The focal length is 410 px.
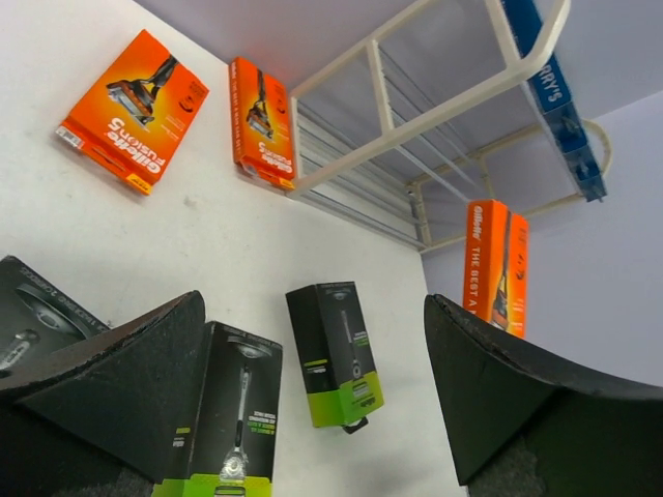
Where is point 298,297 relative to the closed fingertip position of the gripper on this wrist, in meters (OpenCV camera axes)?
(-0.036, 0.043, 0.400)

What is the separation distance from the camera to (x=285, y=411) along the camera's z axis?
0.501 meters

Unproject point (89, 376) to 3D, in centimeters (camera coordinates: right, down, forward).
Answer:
(-4.6, 2.4, 7.8)

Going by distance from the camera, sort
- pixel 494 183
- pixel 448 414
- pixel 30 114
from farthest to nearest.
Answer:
pixel 494 183 > pixel 30 114 > pixel 448 414

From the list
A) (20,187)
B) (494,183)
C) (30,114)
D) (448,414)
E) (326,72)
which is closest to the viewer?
(448,414)

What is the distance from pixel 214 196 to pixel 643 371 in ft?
2.537

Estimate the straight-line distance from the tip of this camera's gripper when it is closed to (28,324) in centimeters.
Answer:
23.9

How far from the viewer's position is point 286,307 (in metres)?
0.558

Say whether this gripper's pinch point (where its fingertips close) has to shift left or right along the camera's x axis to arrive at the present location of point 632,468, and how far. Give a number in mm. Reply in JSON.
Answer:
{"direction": "right", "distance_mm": 44}

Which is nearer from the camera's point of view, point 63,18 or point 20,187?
point 20,187

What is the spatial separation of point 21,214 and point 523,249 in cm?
46.9

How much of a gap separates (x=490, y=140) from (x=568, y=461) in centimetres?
92.8

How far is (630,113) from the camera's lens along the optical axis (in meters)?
0.795

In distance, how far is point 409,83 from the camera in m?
0.692

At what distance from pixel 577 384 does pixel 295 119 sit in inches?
25.36

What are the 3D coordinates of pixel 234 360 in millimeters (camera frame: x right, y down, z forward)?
(-93, 106, 399)

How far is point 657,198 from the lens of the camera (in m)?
0.742

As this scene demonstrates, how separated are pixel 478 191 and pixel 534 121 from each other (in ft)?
0.598

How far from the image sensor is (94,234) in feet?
1.257

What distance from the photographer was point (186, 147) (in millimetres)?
504

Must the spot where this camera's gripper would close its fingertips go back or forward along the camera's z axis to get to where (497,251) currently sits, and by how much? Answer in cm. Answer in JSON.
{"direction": "forward", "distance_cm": 22.1}

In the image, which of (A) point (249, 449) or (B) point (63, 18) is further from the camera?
(B) point (63, 18)

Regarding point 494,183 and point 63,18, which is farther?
point 494,183

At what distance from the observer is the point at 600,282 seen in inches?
30.35

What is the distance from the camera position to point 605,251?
30.55 inches

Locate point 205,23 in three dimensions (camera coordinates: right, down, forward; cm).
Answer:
(-17.1, -31.7, 55.7)

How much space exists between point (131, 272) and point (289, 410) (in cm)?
25.2
